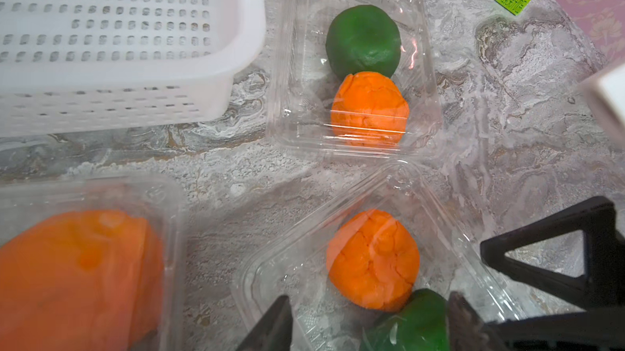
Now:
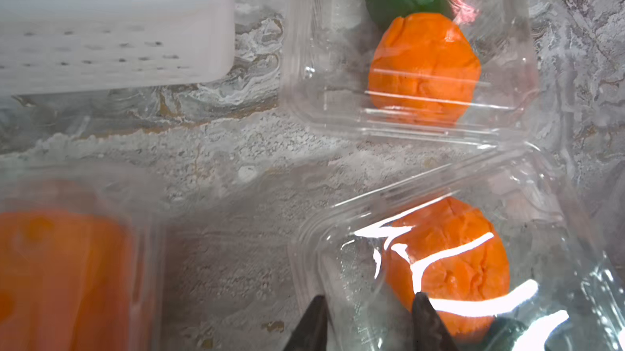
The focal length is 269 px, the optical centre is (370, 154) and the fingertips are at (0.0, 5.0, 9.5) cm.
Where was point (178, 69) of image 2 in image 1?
[189, 112]
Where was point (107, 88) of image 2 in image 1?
[128, 126]
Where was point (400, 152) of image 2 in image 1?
[357, 170]
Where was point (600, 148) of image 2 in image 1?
[509, 164]
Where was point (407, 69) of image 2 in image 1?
[354, 110]
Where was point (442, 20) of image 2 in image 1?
[379, 77]
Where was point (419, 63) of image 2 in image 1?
[363, 106]
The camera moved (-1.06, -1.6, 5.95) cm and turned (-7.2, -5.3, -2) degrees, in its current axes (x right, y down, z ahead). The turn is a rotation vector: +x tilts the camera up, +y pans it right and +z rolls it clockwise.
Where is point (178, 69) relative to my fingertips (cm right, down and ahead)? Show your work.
Same point in image 1: (189, 112)
Lens distortion: small
Corrected for the turn = (189, 112) rotated by (7.2, 5.3, 2) degrees = (221, 74)
Shift in x = 221 - 178 = 43 px
Pixels from centre = 221 - 370 = -149 px
Depth = (focal length × move right - pixels from centre × move ahead) / shift = (269 × (-1.06) - (-149) × 5.95) / 43 = (-285.14 - (-886.55)) / 43 = 601.41 / 43 = 14.0 cm
Right of the camera ≈ -10.1 cm
Down from the camera ≈ -4.1 cm
From the fingertips = (right, down, depth) - fingertips = (-10.1, -4.1, 14.0) - (0.0, 5.0, 9.5) = (-10.1, -9.1, 4.5) cm
Is that point where the fingertips would close? no
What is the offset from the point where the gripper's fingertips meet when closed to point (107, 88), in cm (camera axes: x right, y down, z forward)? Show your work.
Same point in image 1: (128, 126)
Lens distortion: small
Corrected for the turn = (128, 126) rotated by (7.2, 5.3, 2) degrees = (167, 87)
Shift in x = 167 - 107 = 60 px
Pixels from centre = 167 - 370 = -203 px
Depth = (focal length × move right - pixels from centre × move ahead) / shift = (269 × (-1.06) - (-203) × 5.95) / 60 = (-285.14 - (-1207.85)) / 60 = 922.71 / 60 = 15.4 cm
Right of the camera ≈ -15.2 cm
Down from the camera ≈ -3.6 cm
From the fingertips = (right, down, depth) - fingertips = (-15.2, -3.6, 15.4) - (0.0, 5.0, 9.5) = (-15.2, -8.6, 5.9) cm
Is that point where the fingertips would close? no
